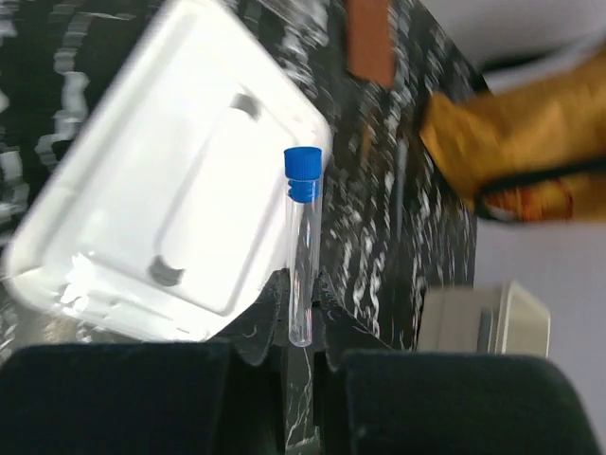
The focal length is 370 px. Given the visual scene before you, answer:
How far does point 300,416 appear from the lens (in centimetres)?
43.9

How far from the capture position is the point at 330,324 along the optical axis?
0.096 meters

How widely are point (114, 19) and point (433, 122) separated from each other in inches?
20.03

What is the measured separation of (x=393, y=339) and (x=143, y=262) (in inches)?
10.53

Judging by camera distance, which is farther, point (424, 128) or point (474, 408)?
point (424, 128)

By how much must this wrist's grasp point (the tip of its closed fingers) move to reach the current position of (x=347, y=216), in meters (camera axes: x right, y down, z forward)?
(0.059, -0.039, 0.350)

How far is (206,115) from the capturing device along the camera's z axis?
342 millimetres

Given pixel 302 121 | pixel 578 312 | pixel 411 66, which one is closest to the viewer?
pixel 302 121

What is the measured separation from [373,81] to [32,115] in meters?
0.426

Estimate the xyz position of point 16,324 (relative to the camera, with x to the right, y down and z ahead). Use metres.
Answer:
(-0.193, 0.063, 0.244)

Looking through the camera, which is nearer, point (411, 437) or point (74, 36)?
point (411, 437)

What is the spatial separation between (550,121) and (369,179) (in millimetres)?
287

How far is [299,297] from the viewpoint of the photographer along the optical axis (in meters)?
0.142

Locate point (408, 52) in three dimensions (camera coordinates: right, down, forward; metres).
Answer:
(0.176, -0.301, 0.618)

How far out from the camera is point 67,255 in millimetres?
258

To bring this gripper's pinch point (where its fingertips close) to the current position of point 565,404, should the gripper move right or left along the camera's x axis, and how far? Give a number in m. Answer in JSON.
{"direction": "right", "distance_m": 0.024}

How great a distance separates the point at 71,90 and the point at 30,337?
0.177 m

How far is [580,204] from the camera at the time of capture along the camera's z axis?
56.9cm

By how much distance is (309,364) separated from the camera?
44.8 centimetres

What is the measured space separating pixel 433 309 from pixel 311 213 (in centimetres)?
55.9

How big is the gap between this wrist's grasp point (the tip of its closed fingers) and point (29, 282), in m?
0.199

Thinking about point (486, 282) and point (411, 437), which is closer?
point (411, 437)

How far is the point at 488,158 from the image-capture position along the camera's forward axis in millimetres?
599

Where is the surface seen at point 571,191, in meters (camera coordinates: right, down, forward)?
(0.415, -0.062, 0.566)

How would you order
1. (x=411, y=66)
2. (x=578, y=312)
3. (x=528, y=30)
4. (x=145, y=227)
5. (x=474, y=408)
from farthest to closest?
(x=578, y=312) > (x=528, y=30) > (x=411, y=66) > (x=145, y=227) > (x=474, y=408)

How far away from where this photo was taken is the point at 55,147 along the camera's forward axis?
0.259 m

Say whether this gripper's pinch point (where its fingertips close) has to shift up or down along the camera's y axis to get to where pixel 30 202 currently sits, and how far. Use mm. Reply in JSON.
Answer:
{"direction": "up", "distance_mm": 39}
